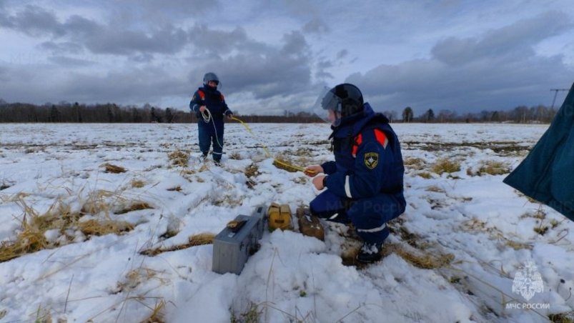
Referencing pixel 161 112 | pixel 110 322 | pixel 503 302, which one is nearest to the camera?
pixel 110 322

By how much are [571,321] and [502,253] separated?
89 cm

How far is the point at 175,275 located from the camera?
2.07 meters

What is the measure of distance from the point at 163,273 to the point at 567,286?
349 centimetres

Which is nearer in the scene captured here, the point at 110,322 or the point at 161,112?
the point at 110,322

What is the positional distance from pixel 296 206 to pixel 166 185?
2.00 meters

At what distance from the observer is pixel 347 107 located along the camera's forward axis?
2.63 meters

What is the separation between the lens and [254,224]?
245 cm

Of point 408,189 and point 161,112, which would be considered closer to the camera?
point 408,189

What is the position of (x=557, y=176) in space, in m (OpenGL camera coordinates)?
(1.65, -0.09, -1.57)

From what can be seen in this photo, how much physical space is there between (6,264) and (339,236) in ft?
9.74

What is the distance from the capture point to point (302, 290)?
6.88 ft

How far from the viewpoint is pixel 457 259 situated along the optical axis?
2.67 m

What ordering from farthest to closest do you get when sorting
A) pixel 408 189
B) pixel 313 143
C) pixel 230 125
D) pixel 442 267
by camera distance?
pixel 230 125, pixel 313 143, pixel 408 189, pixel 442 267

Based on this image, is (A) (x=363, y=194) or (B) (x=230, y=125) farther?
(B) (x=230, y=125)

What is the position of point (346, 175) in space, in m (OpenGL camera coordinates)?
(0.60, -0.14, -2.59)

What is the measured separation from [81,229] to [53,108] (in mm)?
94973

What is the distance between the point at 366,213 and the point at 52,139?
52.0ft

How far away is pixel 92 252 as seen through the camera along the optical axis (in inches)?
90.0

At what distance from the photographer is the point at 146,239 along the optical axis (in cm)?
254

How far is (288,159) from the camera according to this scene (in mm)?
7176

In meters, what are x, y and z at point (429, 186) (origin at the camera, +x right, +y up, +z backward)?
(2.64, -0.45, -4.75)

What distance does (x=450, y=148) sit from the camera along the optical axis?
997 centimetres
